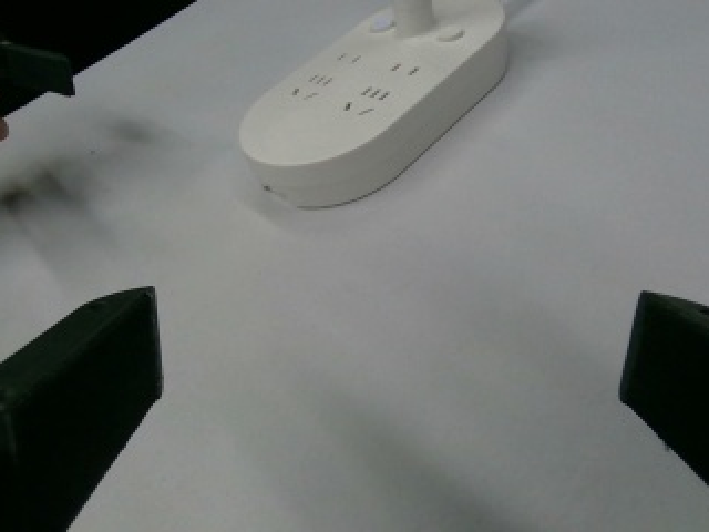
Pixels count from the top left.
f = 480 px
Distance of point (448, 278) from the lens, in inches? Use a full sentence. Point (448, 278) appears at a camera distance of 8.0 in.
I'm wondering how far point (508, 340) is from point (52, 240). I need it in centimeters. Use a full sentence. Measured in 3D, the distance from point (52, 240) to point (508, 340) is 28.9 cm.
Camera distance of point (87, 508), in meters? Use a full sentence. Seen from the camera, point (87, 508) lies at a depth of 0.180 m.
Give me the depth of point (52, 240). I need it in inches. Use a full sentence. Along the camera's viewing axis, point (52, 240) is 12.1 in out.
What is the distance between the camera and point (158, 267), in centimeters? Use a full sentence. Point (158, 267) appears at a camera distance of 26.1 cm.
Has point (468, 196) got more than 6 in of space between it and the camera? yes
